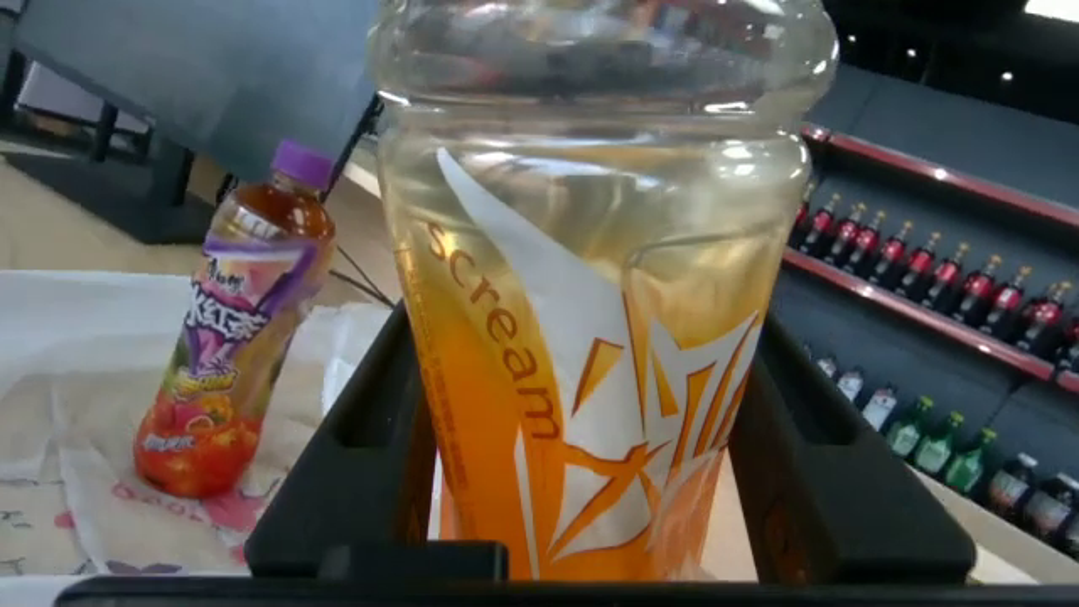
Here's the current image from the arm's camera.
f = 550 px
How much length does the purple-capped bottle have? Give it in mm. Tell me briefly.
=> Around 221mm long.
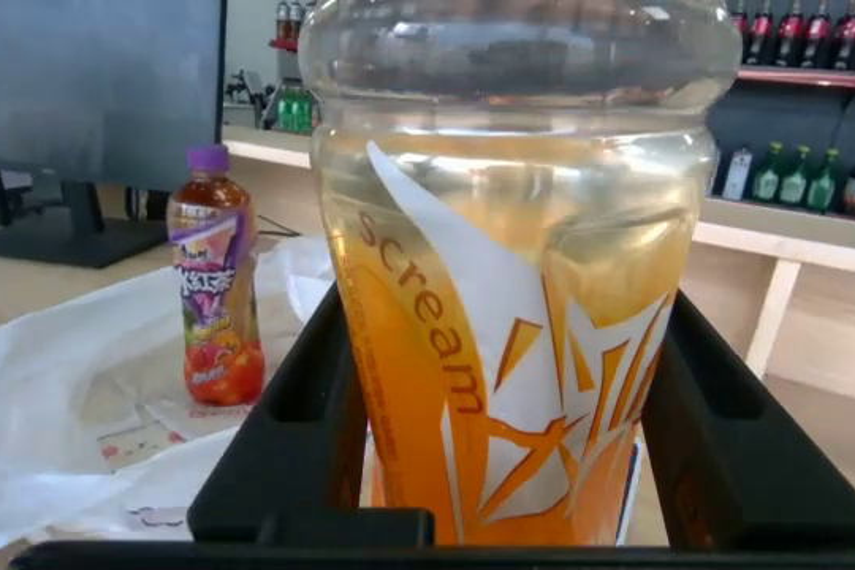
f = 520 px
How much length does the bottle have? Give it in mm. Tell me briefly.
=> Around 216mm long.
